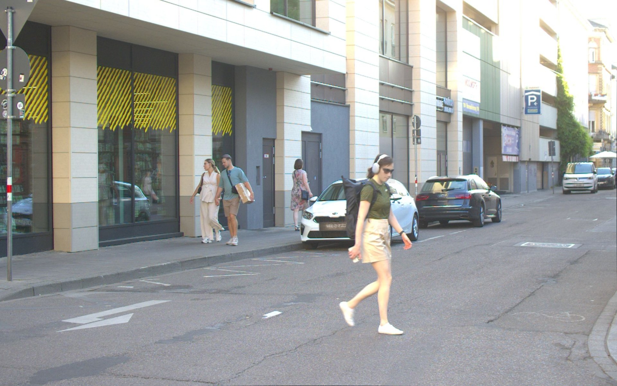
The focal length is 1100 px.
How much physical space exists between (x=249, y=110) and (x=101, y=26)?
8.43m

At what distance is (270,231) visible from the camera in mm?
26600

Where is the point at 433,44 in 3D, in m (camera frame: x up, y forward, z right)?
(5.35, 41.08, 4.72)

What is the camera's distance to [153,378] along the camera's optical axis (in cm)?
865

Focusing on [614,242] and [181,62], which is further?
[614,242]

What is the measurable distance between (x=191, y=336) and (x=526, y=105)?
5407cm

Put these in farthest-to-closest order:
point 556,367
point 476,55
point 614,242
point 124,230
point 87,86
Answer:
1. point 476,55
2. point 614,242
3. point 124,230
4. point 87,86
5. point 556,367

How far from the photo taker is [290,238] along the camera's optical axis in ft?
83.8

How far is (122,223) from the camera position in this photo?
2277cm

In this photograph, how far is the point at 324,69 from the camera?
25.9 m

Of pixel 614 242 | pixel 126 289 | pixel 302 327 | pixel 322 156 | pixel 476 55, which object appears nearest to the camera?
pixel 302 327

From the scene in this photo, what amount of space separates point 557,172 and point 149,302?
67.1 meters

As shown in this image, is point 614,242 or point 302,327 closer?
point 302,327

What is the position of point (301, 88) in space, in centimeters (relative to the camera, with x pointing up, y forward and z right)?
(254, 2800, -12)

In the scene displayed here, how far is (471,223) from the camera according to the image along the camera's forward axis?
3052 cm

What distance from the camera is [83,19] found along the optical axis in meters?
16.9

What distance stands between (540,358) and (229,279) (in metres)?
7.90

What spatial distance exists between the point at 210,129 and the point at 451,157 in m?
24.3

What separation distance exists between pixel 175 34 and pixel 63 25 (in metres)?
2.02

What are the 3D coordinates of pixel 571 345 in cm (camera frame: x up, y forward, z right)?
(-149, 1058, 254)

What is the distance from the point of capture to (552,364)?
955cm

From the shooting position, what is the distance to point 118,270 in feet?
55.4

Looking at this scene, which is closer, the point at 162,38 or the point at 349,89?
the point at 162,38
